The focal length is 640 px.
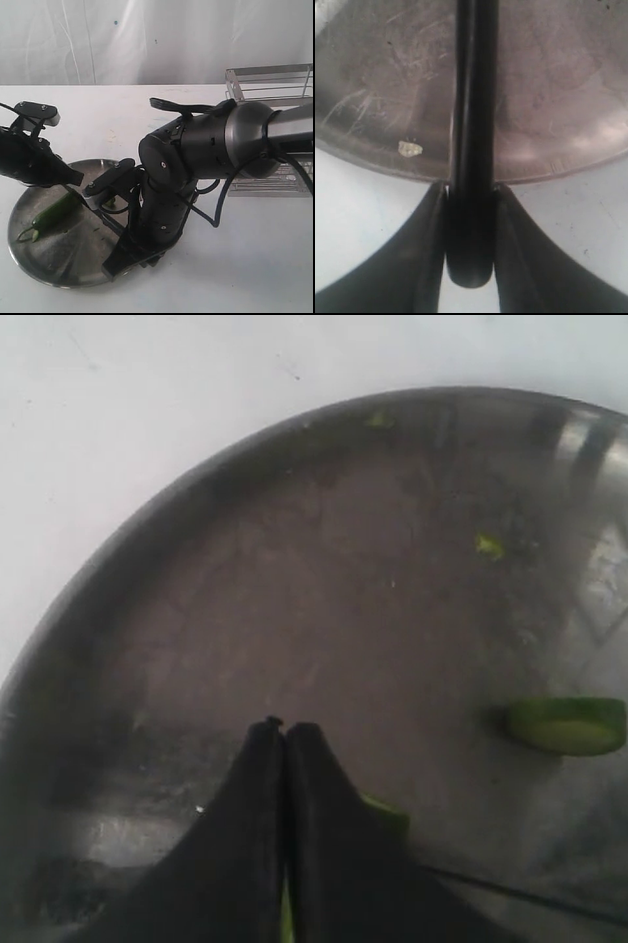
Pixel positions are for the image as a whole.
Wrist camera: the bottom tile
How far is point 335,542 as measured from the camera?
0.593 ft

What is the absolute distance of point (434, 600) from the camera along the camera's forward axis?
0.185 meters

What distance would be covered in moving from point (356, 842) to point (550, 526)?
0.466 ft

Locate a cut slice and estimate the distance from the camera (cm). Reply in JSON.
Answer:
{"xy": [567, 725], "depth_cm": 16.5}

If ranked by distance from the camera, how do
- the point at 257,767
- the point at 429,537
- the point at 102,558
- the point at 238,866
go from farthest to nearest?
the point at 429,537
the point at 102,558
the point at 257,767
the point at 238,866

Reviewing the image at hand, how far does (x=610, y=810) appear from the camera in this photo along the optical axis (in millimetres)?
181

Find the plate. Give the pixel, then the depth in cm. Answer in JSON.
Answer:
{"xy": [318, 577], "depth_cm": 17.9}

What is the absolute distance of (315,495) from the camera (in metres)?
0.179

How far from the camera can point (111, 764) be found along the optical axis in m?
0.159

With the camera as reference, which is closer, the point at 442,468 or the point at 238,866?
the point at 238,866

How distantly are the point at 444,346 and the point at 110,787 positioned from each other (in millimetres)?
166

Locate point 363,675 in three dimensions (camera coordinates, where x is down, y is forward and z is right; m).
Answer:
(0.013, 0.178, 0.013)

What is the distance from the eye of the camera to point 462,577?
18.8 cm

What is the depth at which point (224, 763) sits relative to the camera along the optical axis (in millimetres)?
166

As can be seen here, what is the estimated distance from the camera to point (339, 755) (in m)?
0.173

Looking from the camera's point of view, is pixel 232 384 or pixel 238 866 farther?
pixel 232 384

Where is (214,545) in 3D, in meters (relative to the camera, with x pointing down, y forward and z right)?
(-0.023, 0.172, -0.027)

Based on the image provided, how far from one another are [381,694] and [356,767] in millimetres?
20

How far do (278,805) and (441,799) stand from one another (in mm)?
95
